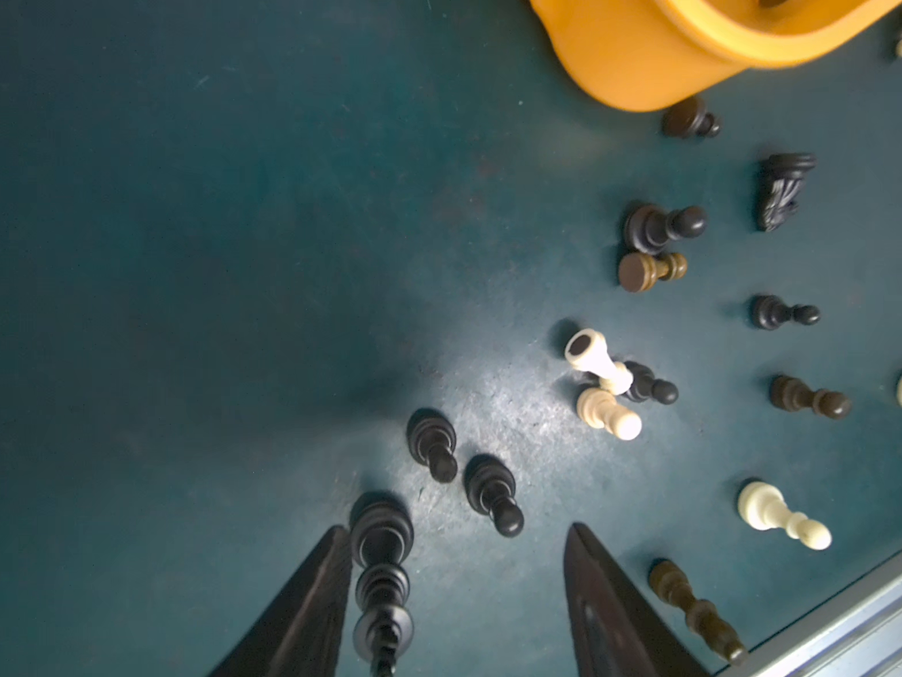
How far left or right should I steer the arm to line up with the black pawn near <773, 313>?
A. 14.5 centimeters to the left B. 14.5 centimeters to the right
B. 14.5 centimeters to the right
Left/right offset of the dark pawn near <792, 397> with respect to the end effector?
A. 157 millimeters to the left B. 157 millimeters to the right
B. 157 millimeters to the right
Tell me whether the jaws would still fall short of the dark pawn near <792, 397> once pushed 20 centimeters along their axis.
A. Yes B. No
B. No
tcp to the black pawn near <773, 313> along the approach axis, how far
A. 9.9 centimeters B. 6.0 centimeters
A. 9.9 centimeters
